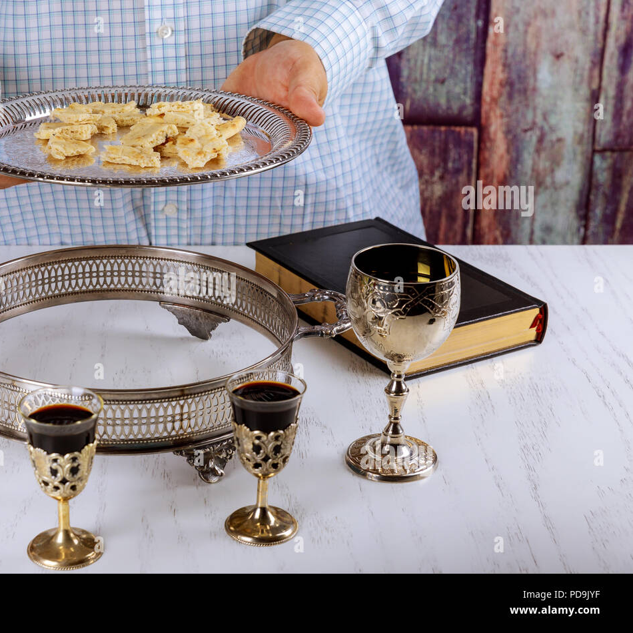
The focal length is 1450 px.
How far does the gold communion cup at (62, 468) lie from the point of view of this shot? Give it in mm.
939 millimeters.
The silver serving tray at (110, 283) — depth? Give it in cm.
123.7 centimeters.
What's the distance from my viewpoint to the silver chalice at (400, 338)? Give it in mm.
1024 millimeters.
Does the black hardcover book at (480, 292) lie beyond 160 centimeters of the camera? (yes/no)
No.
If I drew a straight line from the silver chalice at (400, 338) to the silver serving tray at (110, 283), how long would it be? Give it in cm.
30.8 centimeters.
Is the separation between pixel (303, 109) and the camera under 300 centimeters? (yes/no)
Yes.
